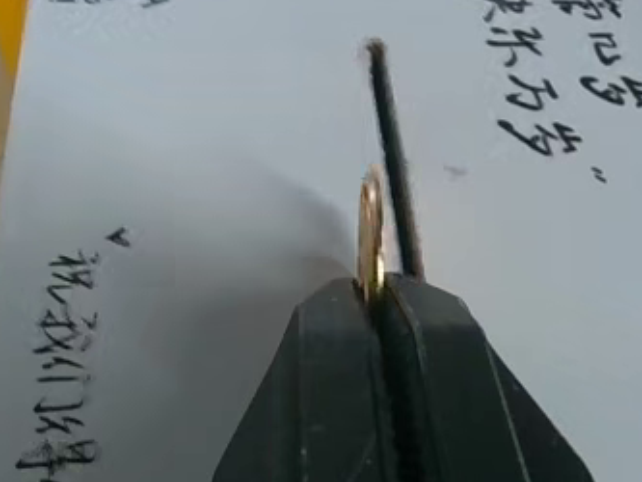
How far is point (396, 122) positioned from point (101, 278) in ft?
0.178

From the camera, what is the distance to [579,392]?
10.6cm

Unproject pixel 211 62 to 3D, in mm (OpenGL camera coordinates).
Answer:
(-19, 31, -132)

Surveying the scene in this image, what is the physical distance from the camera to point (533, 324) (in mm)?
111

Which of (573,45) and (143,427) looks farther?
(573,45)

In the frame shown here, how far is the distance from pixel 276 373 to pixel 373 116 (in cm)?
6.3

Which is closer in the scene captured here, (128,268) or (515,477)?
(515,477)

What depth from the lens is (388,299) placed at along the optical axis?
9.5 cm

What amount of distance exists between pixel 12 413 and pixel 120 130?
0.049m

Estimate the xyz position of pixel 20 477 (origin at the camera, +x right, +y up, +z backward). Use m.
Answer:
(-0.037, -0.029, -0.092)

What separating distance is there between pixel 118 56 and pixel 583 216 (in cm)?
8.3

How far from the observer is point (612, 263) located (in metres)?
0.118

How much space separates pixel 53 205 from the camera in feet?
0.381

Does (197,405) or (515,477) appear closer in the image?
(515,477)

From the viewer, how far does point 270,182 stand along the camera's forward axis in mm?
120

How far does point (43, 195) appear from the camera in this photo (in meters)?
0.117

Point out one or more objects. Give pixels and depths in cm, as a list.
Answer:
- gold coin (369, 232): 10.9 cm

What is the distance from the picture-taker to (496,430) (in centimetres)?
6.6
